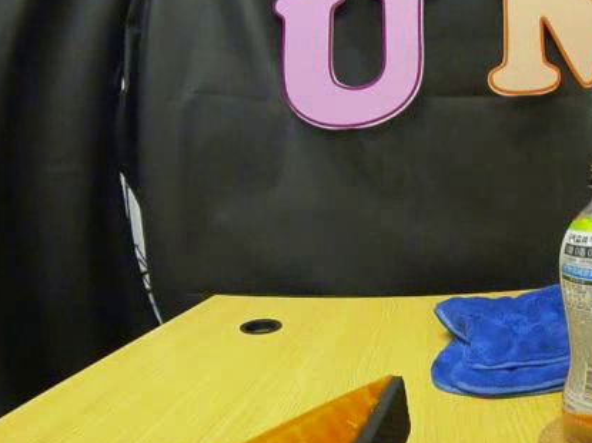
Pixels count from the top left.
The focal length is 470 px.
Query: Depth estimate for the spot at x=393, y=314, please. Reply in plain English.
Result: Judging by eye, the spot at x=393, y=314 is 57.7 centimetres from the camera.
Query: Tell me the distance from the viewpoint to the spot at x=484, y=56. Reply in plain English.
Result: Looking through the camera, the spot at x=484, y=56 is about 61.3 centimetres away.
Query: Distance from camera: which is greater, the spot at x=428, y=137 or the spot at x=574, y=230? Reply in plain English.
Result: Comparing the spot at x=428, y=137 with the spot at x=574, y=230, the object at greater depth is the spot at x=428, y=137.
Query: How far off is the spot at x=393, y=314 from the spot at x=574, y=230? Reply in plain English.
Result: Taking depth into account, the spot at x=574, y=230 and the spot at x=393, y=314 are 40.2 centimetres apart.
Query: Pick the farther one: the spot at x=140, y=245 or the spot at x=397, y=2. Reply in plain English.
Result: Out of the spot at x=140, y=245 and the spot at x=397, y=2, the one further from the camera is the spot at x=140, y=245.
Query: how far away is the spot at x=140, y=245 from the spot at x=397, y=2
Reply in plain English.
Result: Between the spot at x=397, y=2 and the spot at x=140, y=245, the distance is 66.1 centimetres.
Query: Is the spot at x=268, y=366 more than 20 centimetres from where the picture was taken? Yes or no?
Result: Yes
Query: Please give distance of the spot at x=268, y=366 from the spot at x=428, y=137. Reply in plain English.
Result: A string stretched from the spot at x=268, y=366 to the spot at x=428, y=137 would measure 44.3 centimetres.
